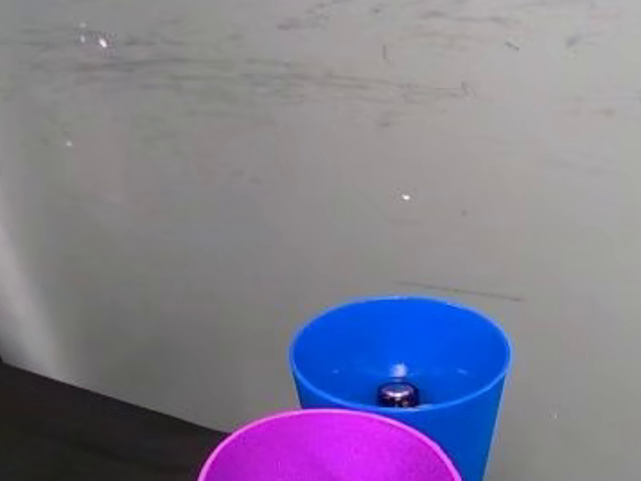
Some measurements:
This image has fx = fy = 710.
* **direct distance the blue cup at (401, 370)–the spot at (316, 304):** 0.502 metres
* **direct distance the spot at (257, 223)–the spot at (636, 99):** 0.366 metres
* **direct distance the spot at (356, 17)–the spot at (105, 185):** 0.370 metres
